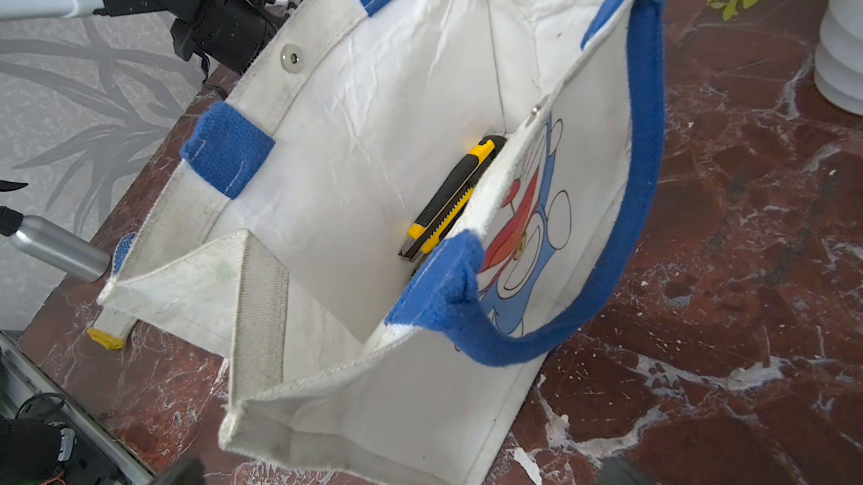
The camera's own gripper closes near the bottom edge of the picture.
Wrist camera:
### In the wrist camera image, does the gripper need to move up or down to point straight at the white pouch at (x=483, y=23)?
The answer is up.

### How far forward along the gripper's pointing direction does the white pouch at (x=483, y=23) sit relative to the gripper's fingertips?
Roughly 286 millimetres.

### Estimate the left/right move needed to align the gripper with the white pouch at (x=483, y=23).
It's 64 millimetres to the right.

